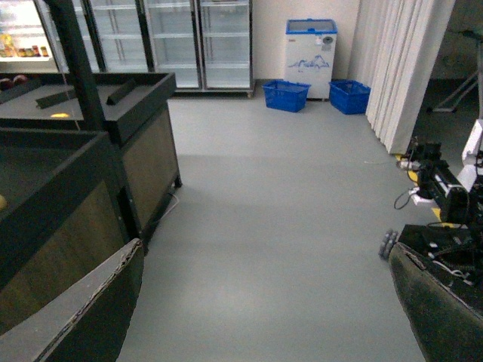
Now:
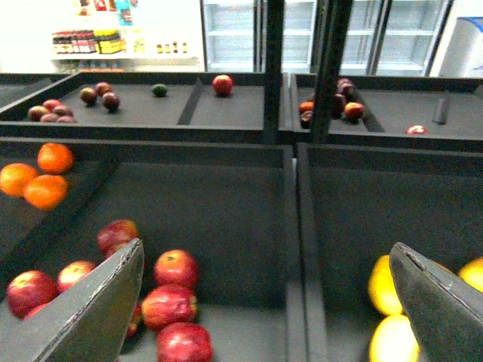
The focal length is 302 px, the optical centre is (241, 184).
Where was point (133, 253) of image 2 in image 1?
on the gripper
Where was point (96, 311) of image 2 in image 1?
on the gripper
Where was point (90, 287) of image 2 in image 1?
on the gripper
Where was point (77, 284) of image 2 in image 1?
on the gripper
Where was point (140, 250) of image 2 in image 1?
on the gripper
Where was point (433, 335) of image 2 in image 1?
on the gripper
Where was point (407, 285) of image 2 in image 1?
on the gripper
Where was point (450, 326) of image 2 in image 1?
on the gripper
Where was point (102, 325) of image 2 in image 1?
on the gripper
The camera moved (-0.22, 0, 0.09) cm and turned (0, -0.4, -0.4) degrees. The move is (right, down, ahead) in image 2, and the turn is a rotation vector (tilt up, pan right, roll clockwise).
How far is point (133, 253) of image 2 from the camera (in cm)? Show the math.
In image 1: it moves with the camera, so can't triangulate
Depth by eye: about 9.1 cm
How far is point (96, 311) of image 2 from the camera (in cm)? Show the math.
In image 1: it moves with the camera, so can't triangulate
Depth by eye: about 7.3 cm
